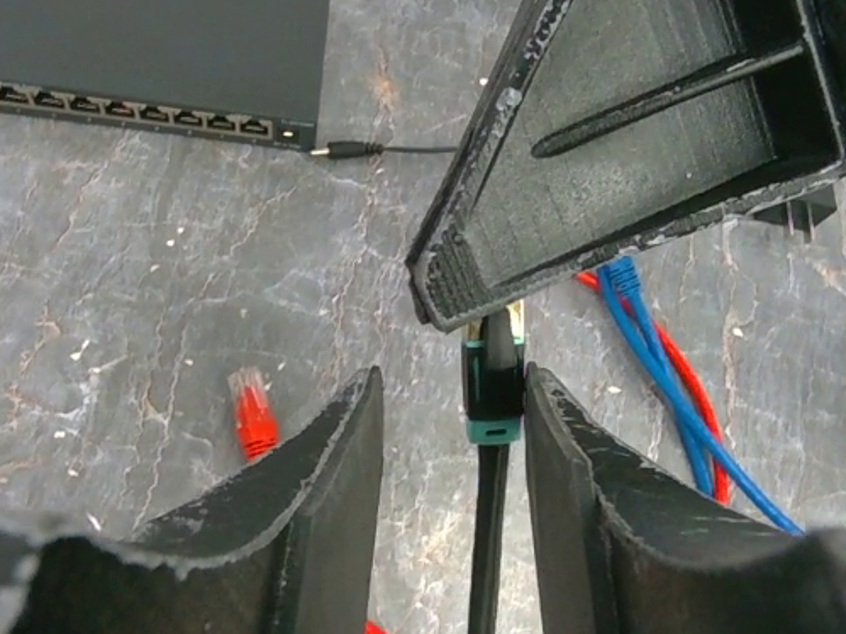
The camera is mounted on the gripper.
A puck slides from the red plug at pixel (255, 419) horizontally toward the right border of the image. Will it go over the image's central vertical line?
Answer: Yes
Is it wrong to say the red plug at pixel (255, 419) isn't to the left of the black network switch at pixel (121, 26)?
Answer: No
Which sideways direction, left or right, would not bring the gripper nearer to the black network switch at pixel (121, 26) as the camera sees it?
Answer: Right
